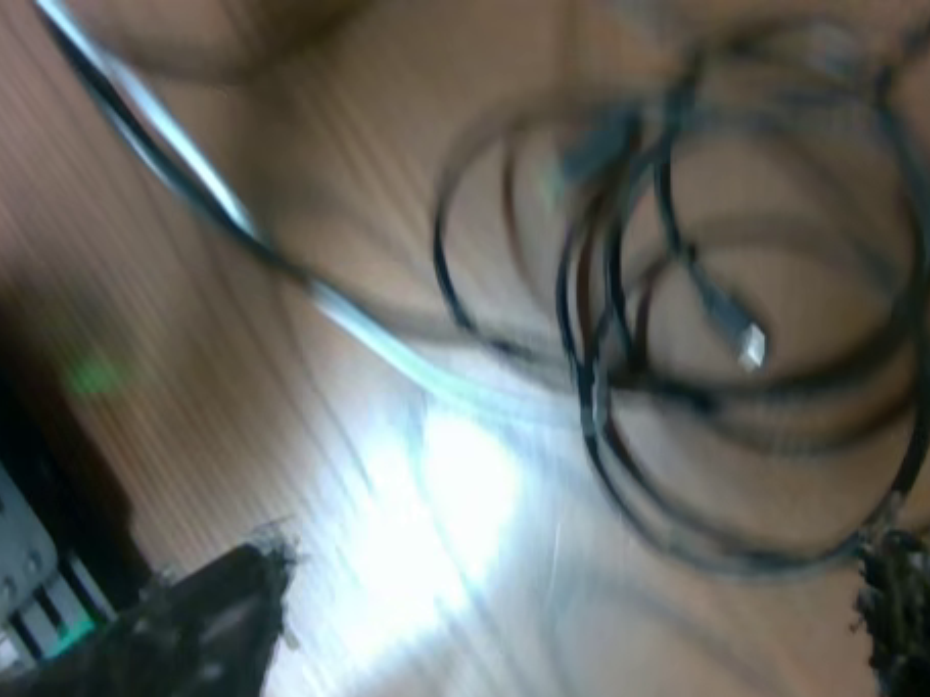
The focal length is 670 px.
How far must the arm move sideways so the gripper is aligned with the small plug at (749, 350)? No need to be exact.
right by 3 inches
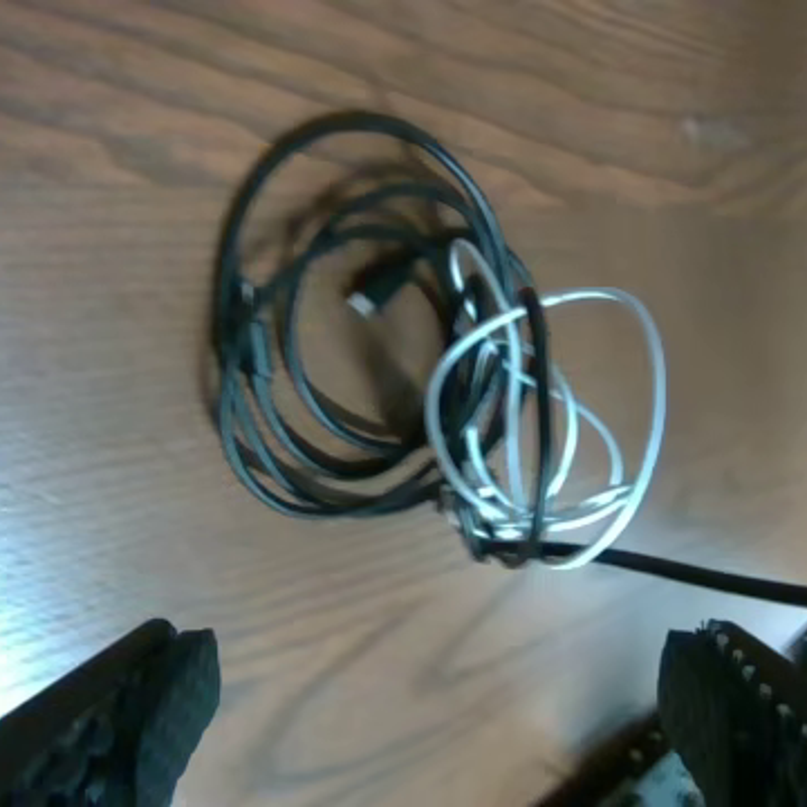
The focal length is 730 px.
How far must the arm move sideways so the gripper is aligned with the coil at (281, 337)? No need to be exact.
left by 2 inches
